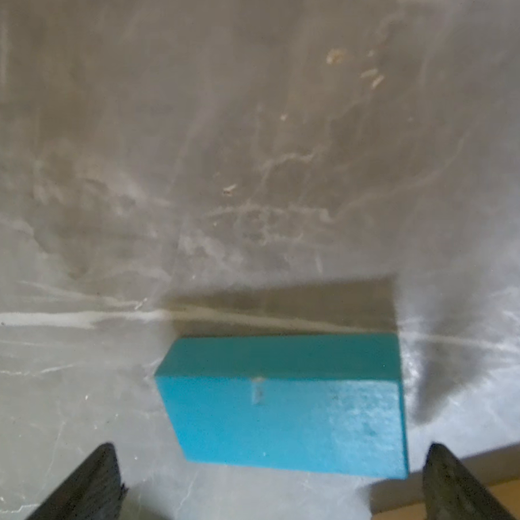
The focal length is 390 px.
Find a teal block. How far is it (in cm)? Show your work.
Position in the image: (268, 402)
Edge pixels: (167, 410), (403, 405)
Size in the image = √((403 - 167)² + (410 - 405)²) = 236 px
Physical size ≈ 6.0 cm
Distance = focal length × physical size / size in the image = 390 × 6.0 / 236 = 9.9 cm
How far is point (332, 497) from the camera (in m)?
0.12
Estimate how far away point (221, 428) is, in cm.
10.1
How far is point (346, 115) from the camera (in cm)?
7.8
